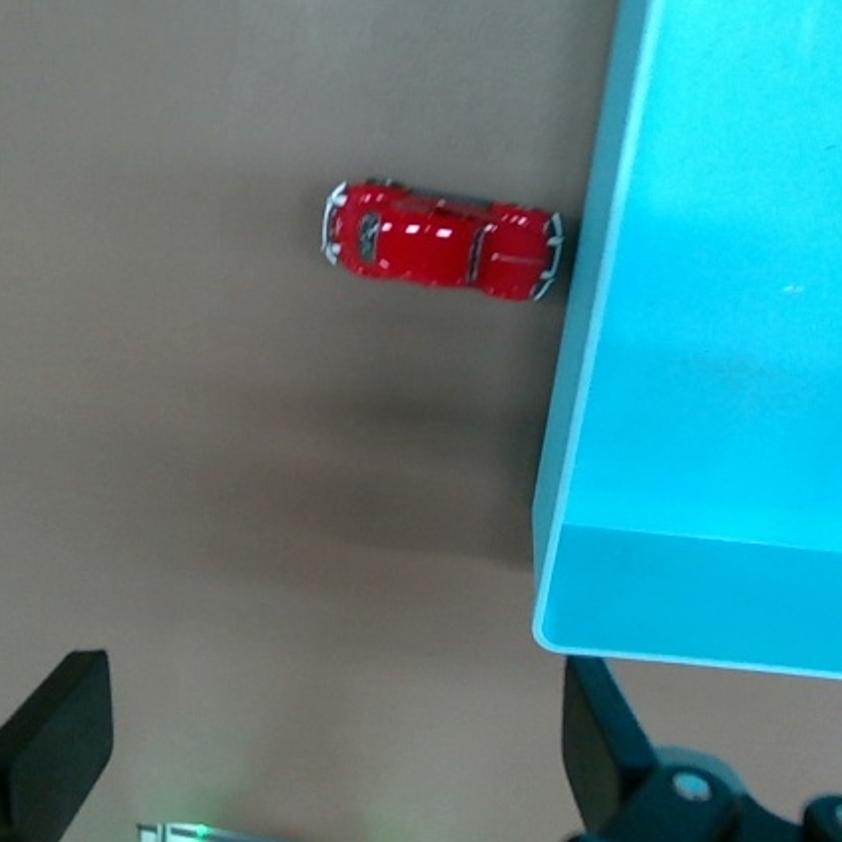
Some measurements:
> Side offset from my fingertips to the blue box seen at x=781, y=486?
Looks like 23.1 cm right.
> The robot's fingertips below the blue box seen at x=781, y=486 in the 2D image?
Yep.
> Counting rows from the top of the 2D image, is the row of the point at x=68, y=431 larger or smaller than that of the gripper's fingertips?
The row number is smaller for the point at x=68, y=431.
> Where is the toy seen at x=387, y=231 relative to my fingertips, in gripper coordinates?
Move 0.9 cm right, 11.2 cm up and 20.7 cm forward.
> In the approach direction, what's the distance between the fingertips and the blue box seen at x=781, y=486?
26.5 cm more.
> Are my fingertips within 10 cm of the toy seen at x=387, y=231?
nope
